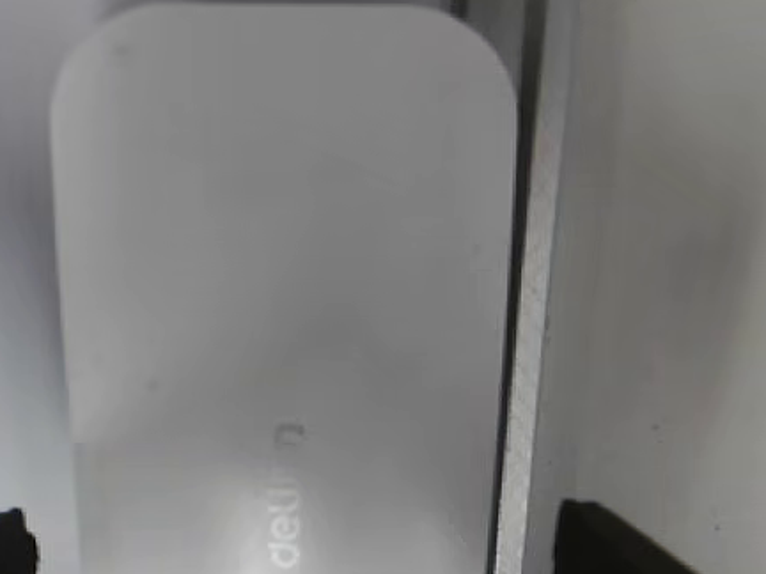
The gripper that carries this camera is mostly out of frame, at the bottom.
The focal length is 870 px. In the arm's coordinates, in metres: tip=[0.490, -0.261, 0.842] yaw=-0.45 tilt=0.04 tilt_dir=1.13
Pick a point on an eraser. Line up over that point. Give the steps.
Eraser: at (288, 344)
Going straight down, the gripper lands at: (290, 520)
Error right in the picture ≈ 0.000 m
Error up in the picture ≈ 0.028 m
Picture right, in the arm's axes = (cos(yaw), sin(yaw)) = (cos(-0.45), sin(-0.45)) = (0.900, -0.435)
Picture up, in the arm's axes = (-sin(yaw), cos(yaw)) = (0.435, 0.900)
Move = error right × picture right + error up × picture up = 0.000 × (0.900, -0.435) + 0.028 × (0.435, 0.900) = (0.012, 0.025) m
Target = tip + move = (0.490, -0.261) + (0.012, 0.025) = (0.502, -0.236) m
Distance to move = √(0.012² + 0.025²) = 0.028 m
Lined up before moving (within 0.02 m)? 0.028 ≥ 0.02, so no
